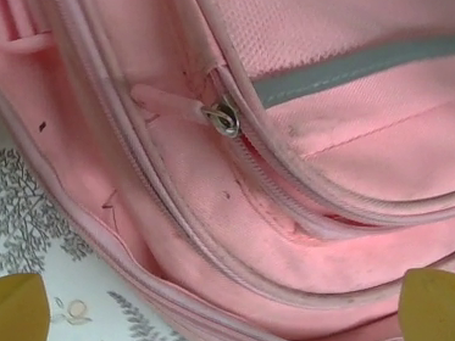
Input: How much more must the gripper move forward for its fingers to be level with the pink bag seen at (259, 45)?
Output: Estimated 82 millimeters.
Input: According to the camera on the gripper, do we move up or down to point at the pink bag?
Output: Needs to go up.
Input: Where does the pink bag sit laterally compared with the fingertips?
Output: 12 millimeters to the right, roughly.
